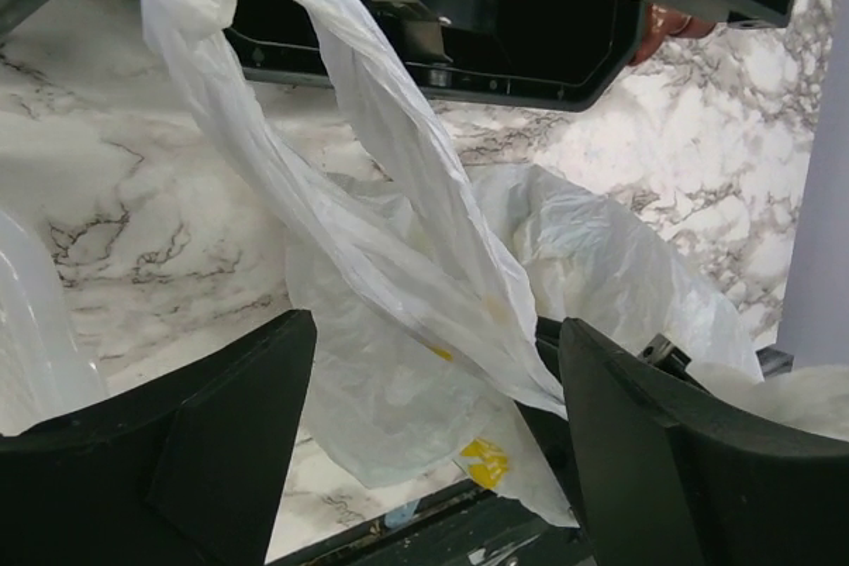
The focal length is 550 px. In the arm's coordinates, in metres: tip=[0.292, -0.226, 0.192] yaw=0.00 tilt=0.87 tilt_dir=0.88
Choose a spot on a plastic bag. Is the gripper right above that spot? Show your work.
Plastic bag: at (48, 376)
Spot straight below the gripper: (238, 231)
Error right in the picture: about -0.086 m
Error up in the picture: about -0.017 m
Picture right, in the arm's axes = (cos(yaw), sin(yaw)) = (cos(0.00), sin(0.00)) = (1.000, 0.000)
Picture up, in the arm's axes = (-sin(yaw), cos(yaw)) = (0.000, 1.000)
Move = error right * picture right + error up * picture up = -0.086 * (1.000, 0.000) + (-0.017) * (0.000, 1.000) = (-0.086, -0.017) m
Target = tip + move = (0.292, -0.226) + (-0.086, -0.017) = (0.206, -0.243) m
Distance to move = sqrt((-0.086)^2 + (-0.017)^2) = 0.088 m
Lined up (within 0.02 m)? 0.088 >= 0.02, so no
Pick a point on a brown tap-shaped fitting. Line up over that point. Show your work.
Brown tap-shaped fitting: at (665, 21)
Spot straight below the gripper: (238, 231)
Error right in the picture: about 0.313 m
Error up in the picture: about 0.128 m
Picture right, in the arm's axes = (cos(yaw), sin(yaw)) = (cos(0.00), sin(0.00)) = (1.000, 0.000)
Picture up, in the arm's axes = (-sin(yaw), cos(yaw)) = (0.000, 1.000)
Move = error right * picture right + error up * picture up = 0.313 * (1.000, 0.000) + 0.128 * (0.000, 1.000) = (0.313, 0.128) m
Target = tip + move = (0.292, -0.226) + (0.313, 0.128) = (0.605, -0.098) m
Distance to move = sqrt(0.313^2 + 0.128^2) = 0.338 m
Lined up already (within 0.02 m)? 0.338 >= 0.02, so no
